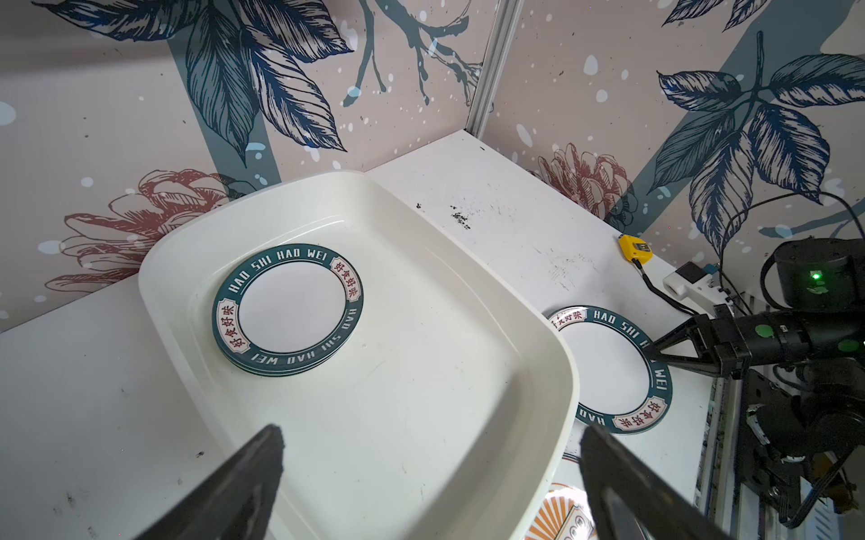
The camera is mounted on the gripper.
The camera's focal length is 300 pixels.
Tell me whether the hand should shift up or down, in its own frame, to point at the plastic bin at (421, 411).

down

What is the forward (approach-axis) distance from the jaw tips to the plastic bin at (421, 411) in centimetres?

19.0 centimetres

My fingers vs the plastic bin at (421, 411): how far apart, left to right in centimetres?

left by 1.0 centimetres

